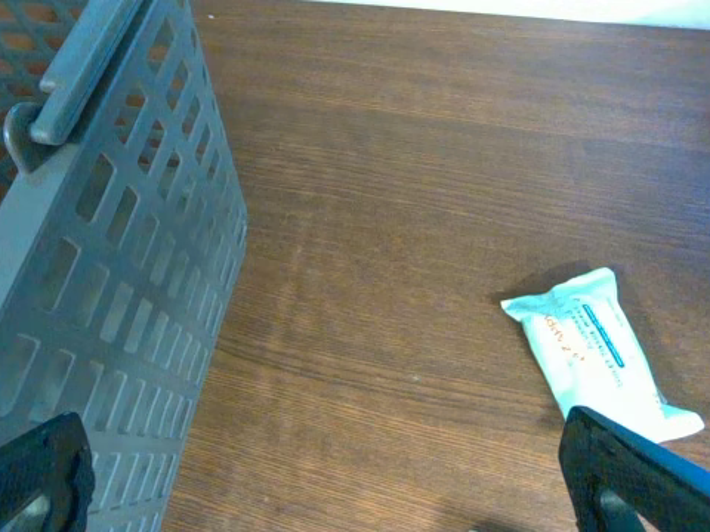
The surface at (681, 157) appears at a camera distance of 17.2 in.
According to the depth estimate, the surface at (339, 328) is 15.6 in from the camera.
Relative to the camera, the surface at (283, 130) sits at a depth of 19.1 in.
